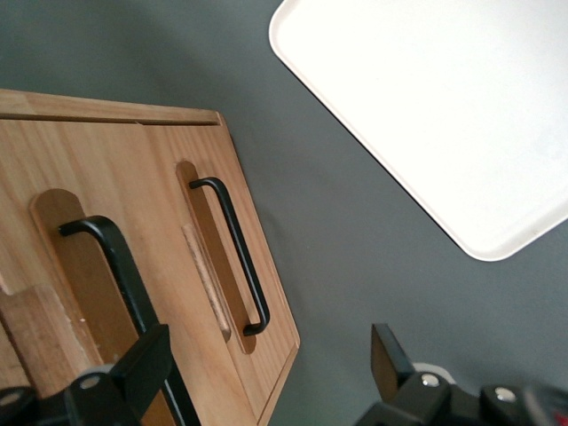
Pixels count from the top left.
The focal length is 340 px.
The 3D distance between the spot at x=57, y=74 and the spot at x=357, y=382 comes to 62.9cm.
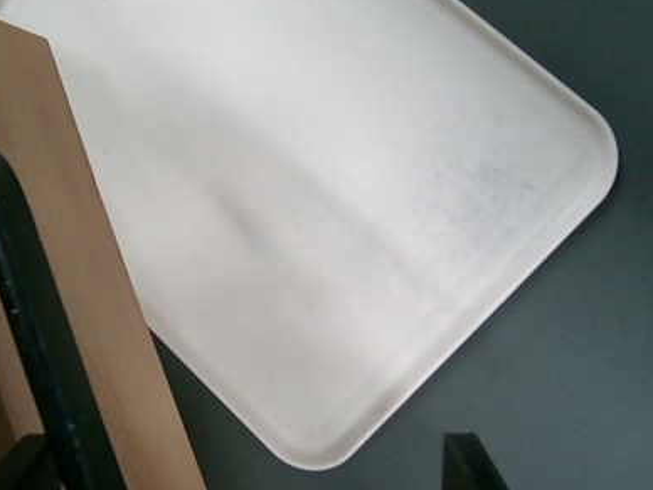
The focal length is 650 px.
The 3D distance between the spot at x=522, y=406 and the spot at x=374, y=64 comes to 21.1cm.
